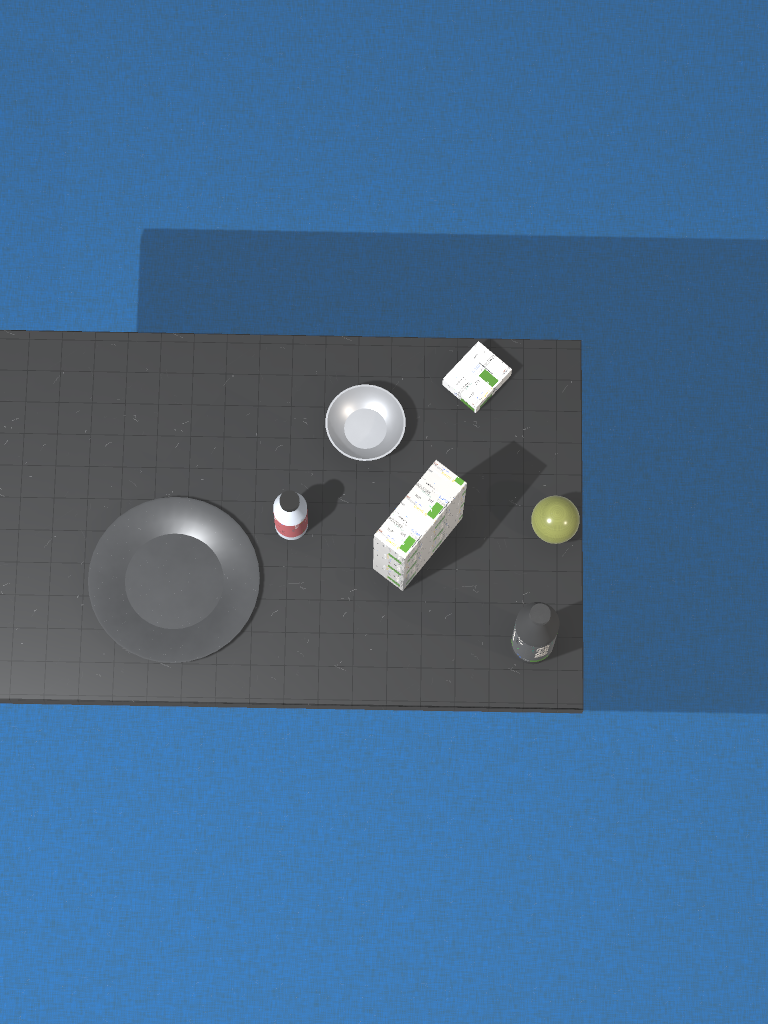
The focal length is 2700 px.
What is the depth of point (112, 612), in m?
4.08
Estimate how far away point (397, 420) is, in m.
4.17
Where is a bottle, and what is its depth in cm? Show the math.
Location: (535, 632)
Opposite edges: (514, 627), (555, 638)
Size in the image = √((555 − 514)² + (638 − 627)²) = 42 px
True size ≈ 6.1 cm
Distance = focal length × true size ÷ size in the image = 2700 × 6.1 ÷ 42 = 392.1 cm
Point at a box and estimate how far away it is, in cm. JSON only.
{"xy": [419, 525], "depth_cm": 394.2}
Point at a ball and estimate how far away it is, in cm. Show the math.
Location: (555, 519)
Opposite edges: (538, 503), (571, 536)
Size in the image = √((571 − 538)² + (536 − 503)²) = 47 px
True size ≈ 7.1 cm
Distance = focal length × true size ÷ size in the image = 2700 × 7.1 ÷ 47 = 407.9 cm
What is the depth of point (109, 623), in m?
4.08
